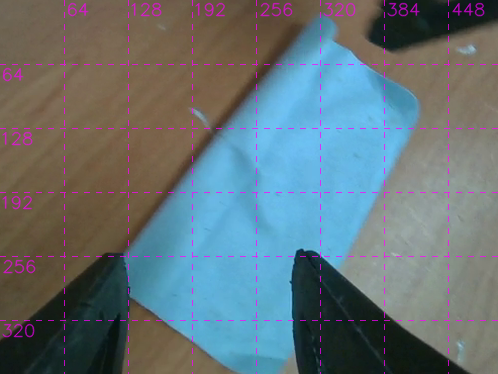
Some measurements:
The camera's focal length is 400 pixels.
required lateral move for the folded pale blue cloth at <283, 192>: right
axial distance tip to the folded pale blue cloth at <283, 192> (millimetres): 63
